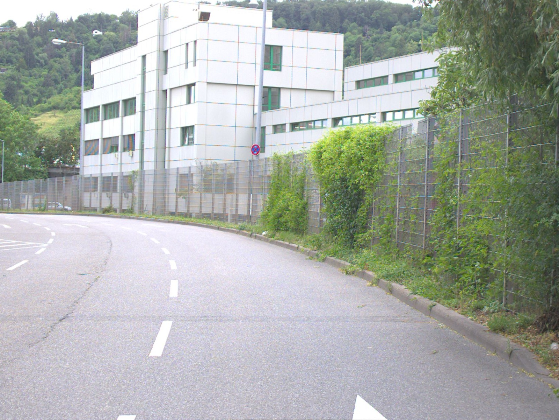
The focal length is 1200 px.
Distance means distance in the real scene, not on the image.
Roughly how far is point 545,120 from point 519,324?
2056 mm

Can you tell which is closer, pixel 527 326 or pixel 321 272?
pixel 527 326

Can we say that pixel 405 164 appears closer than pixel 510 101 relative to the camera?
No

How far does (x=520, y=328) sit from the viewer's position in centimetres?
1200

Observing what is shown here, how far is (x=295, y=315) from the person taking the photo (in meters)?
14.9

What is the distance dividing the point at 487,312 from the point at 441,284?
2.37 m

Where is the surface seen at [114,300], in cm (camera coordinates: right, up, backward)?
(-227, -124, -1650)

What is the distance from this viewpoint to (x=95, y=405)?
28.1 ft

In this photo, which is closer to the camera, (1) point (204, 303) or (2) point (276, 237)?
(1) point (204, 303)

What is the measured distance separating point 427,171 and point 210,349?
8.80m

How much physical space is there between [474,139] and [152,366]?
7040 millimetres

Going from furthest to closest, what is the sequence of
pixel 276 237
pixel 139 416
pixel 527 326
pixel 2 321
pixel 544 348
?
pixel 276 237, pixel 2 321, pixel 527 326, pixel 544 348, pixel 139 416

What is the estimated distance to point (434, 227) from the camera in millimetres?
18634

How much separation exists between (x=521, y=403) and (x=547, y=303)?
3042 mm

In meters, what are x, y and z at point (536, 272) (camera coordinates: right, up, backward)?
(2.57, -0.62, -11.93)

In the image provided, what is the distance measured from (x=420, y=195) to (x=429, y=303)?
5.03m

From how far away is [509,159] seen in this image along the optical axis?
12.5 metres

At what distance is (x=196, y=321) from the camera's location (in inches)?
561

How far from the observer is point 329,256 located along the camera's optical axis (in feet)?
87.9

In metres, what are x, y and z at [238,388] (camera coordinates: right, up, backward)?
(-0.32, -1.37, -9.30)

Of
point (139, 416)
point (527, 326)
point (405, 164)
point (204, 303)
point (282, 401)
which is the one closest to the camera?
point (139, 416)

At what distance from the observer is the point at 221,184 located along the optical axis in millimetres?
52082

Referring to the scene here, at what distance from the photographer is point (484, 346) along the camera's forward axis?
473 inches
